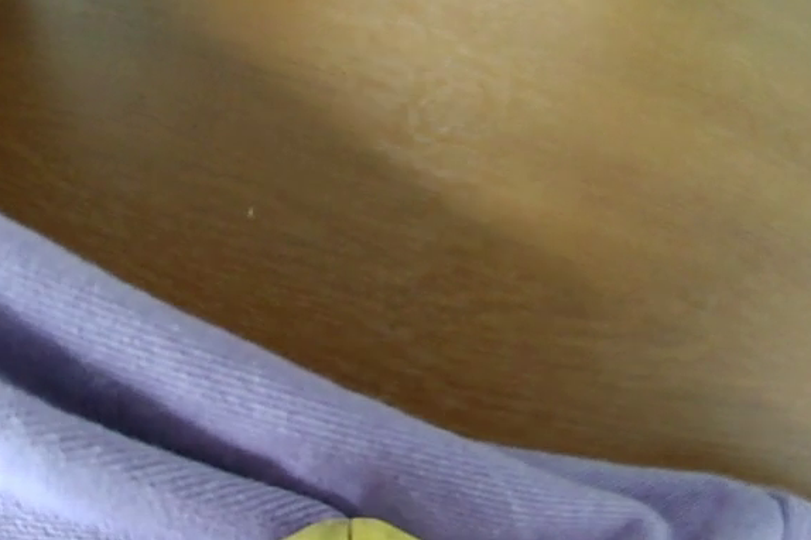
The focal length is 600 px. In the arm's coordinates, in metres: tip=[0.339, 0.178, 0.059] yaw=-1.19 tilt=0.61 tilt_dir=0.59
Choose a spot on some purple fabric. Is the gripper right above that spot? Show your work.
Purple fabric: at (41, 444)
Where the gripper would land: (385, 518)
Offset right in the picture ≈ -0.057 m
Offset up in the picture ≈ 0.013 m
Picture right, in the arm's axes = (cos(yaw), sin(yaw)) = (cos(-1.19), sin(-1.19)) = (0.372, -0.928)
Picture up, in the arm's axes = (-sin(yaw), cos(yaw)) = (0.928, 0.372)
Move = offset right × picture right + offset up × picture up = -0.057 × (0.372, -0.928) + 0.013 × (0.928, 0.372) = (-0.009, 0.058) m
Target = tip + move = (0.339, 0.178) + (-0.009, 0.058) = (0.330, 0.236) m
Distance to move = √((-0.009)² + 0.058²) = 0.059 m
Lined up (within 0.02 m)? 0.059 ≥ 0.02, so no
